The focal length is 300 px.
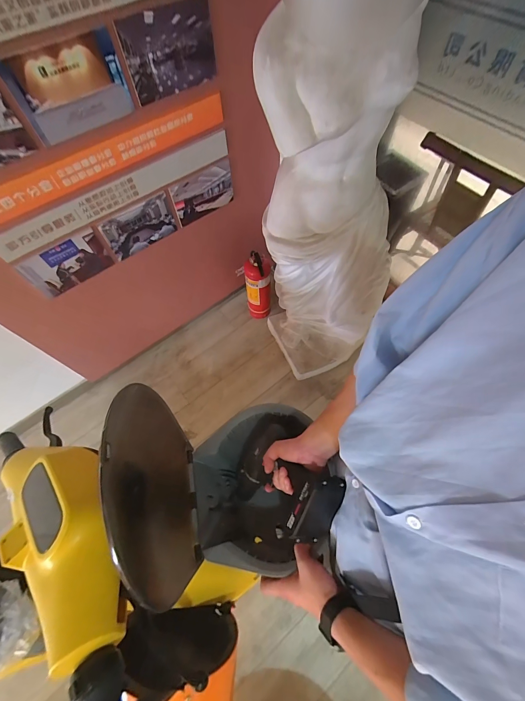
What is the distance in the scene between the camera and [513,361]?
0.761 feet

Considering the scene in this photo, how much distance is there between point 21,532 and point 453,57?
158.2cm

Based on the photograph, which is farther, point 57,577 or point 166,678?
point 166,678

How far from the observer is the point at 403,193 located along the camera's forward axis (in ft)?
4.678

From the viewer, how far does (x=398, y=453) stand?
0.326 m

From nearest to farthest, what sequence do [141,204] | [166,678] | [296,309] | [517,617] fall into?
[517,617]
[166,678]
[141,204]
[296,309]

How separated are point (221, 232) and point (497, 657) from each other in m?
1.451

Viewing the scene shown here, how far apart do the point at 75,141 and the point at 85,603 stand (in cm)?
97.0

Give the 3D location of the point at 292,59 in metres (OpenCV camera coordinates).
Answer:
(0.059, -0.566, 0.578)

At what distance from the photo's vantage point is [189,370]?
1.611 metres

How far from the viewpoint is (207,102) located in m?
0.901

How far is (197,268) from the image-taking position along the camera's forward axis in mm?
1494

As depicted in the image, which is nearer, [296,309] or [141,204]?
[141,204]

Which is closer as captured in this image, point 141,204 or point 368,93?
point 368,93

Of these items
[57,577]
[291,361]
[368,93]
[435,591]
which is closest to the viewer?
[435,591]

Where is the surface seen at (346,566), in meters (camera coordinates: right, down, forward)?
(0.122, 0.314, 0.433)

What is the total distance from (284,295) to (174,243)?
0.521 m

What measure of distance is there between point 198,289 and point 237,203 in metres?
0.491

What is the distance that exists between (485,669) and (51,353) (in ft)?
4.736

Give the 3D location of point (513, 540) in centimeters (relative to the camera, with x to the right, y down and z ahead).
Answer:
(18.0, 13.6, 21.3)

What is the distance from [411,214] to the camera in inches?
60.75

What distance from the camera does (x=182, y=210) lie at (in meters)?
1.135

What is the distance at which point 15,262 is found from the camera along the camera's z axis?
87.9cm
